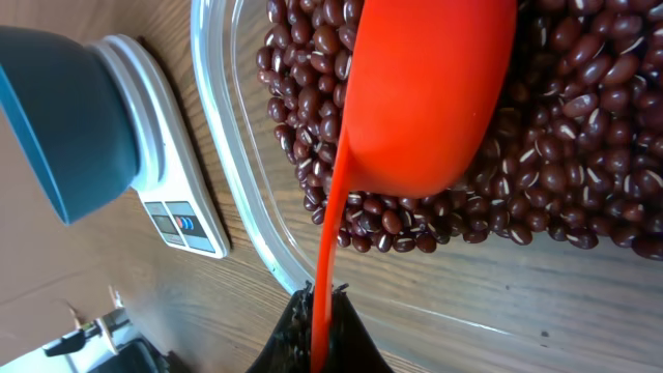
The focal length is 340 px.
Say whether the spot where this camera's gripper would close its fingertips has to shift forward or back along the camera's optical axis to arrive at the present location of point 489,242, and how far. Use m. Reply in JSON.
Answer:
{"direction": "forward", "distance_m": 0.045}

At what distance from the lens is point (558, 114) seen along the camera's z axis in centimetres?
8.7

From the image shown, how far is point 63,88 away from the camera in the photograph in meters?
0.233

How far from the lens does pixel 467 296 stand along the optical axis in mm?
156

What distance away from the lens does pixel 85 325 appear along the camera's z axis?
97.1 centimetres

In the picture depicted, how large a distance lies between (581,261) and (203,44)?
0.482ft

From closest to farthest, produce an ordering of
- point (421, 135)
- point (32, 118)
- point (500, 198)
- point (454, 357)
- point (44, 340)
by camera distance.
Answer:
point (421, 135), point (500, 198), point (454, 357), point (32, 118), point (44, 340)

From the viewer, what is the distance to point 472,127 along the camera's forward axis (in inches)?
3.12

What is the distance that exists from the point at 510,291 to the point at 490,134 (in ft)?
0.266

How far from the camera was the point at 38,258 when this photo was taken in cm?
88.3

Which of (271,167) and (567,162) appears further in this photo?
(271,167)

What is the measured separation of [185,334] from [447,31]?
0.629 meters

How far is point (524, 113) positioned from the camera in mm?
92

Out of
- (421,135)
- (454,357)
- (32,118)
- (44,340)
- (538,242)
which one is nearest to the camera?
(421,135)

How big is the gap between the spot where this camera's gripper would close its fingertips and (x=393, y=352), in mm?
138

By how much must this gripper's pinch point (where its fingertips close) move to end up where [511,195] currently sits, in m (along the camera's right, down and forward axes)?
(0.054, -0.032, 0.003)

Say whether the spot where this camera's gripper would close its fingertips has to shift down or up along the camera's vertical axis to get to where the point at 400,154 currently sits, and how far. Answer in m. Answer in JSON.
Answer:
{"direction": "up", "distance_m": 0.042}

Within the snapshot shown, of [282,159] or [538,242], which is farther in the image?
[282,159]

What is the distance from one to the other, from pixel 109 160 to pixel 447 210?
10.47 inches

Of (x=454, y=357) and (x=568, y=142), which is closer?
(x=568, y=142)

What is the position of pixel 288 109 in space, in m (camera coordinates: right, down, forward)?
(-0.015, -0.029, 0.128)

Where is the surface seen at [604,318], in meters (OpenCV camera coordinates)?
(0.099, 0.048, 0.119)

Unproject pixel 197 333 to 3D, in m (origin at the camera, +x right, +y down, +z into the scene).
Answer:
(-0.200, 0.225, 0.509)

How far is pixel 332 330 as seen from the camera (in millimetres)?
69

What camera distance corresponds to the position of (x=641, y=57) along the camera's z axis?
0.075m

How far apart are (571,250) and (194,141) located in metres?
0.278

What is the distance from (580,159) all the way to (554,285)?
0.065m
